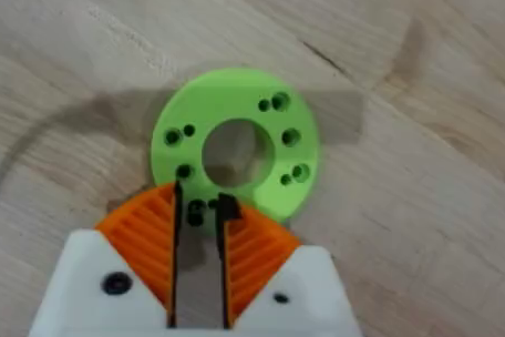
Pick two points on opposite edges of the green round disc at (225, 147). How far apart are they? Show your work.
Real size ≈ 8.6 cm
Opposite edges: (151, 156), (318, 138)
Apparent size = √((318 - 151)² + (156 - 138)²) = 168 px
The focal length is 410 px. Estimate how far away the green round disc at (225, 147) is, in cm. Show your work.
Distance = focal length × real size / apparent size = 410 × 8.6 / 168 = 21.0 cm
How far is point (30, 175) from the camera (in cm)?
21.4
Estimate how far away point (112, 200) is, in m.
0.220
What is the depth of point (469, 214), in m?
0.243
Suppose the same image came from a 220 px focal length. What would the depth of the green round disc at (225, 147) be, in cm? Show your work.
Distance = focal length × real size / apparent size = 220 × 8.6 / 168 = 11.3 cm
